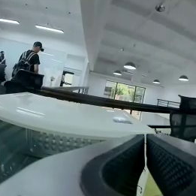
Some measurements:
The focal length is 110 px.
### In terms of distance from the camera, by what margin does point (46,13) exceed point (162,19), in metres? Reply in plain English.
The depth of point (46,13) minus the depth of point (162,19) comes out to 1.32m.

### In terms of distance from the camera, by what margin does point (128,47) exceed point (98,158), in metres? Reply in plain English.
The depth of point (128,47) minus the depth of point (98,158) comes out to 4.17m.

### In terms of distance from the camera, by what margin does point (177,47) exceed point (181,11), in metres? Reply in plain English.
The depth of point (177,47) minus the depth of point (181,11) comes out to 1.54m.

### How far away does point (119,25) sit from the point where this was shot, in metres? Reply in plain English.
Looking through the camera, point (119,25) is about 3.29m away.

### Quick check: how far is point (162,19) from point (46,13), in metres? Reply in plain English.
The segment joining point (162,19) and point (46,13) has a length of 4.17m.

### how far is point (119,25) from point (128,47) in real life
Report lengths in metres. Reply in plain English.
A string stretched from point (128,47) to point (119,25) would measure 1.17m.

